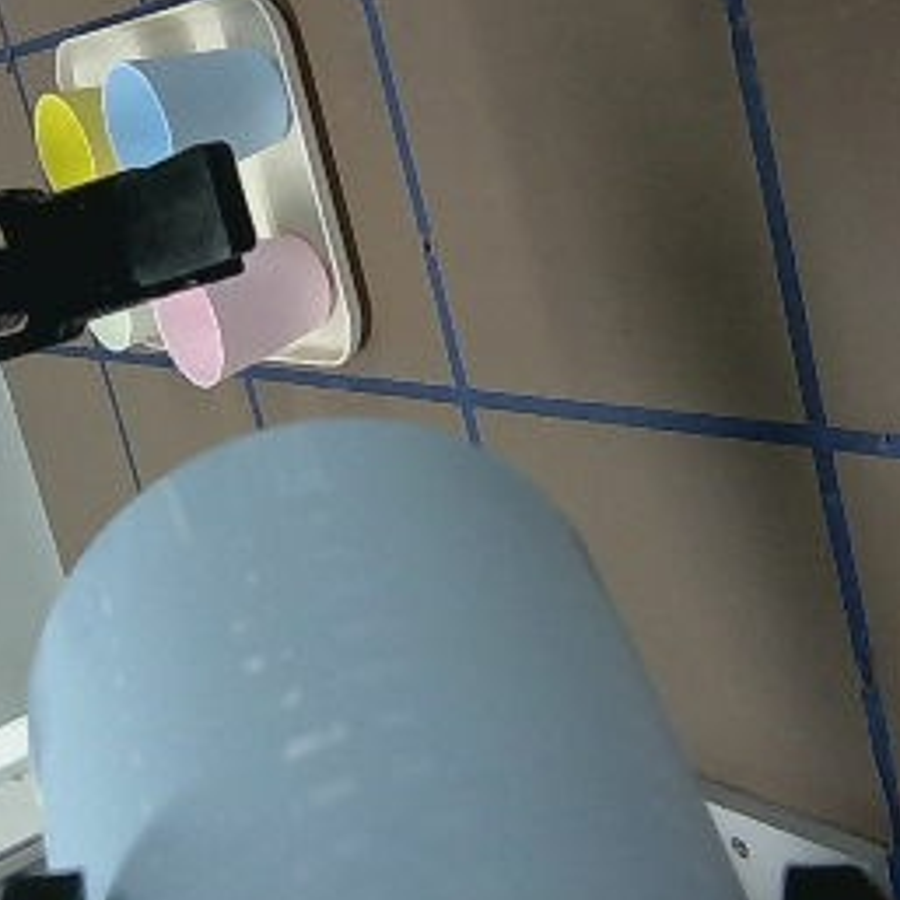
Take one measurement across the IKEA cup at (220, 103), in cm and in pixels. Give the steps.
Real size ≈ 10.1 cm
Opposite edges: (105, 116), (290, 96)
Size in pixels = √((290 - 105)² + (116 - 96)²) = 186 px
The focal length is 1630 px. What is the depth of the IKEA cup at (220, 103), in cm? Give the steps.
Distance from the camera = focal length · real size / size in pixels = 1630 · 10.1 / 186 = 88.5 cm
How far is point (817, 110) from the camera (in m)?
0.60
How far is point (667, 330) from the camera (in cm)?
71.1
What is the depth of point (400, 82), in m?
0.81
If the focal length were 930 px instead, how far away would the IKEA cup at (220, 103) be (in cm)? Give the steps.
Distance from the camera = focal length · real size / size in pixels = 930 · 10.1 / 186 = 50.5 cm
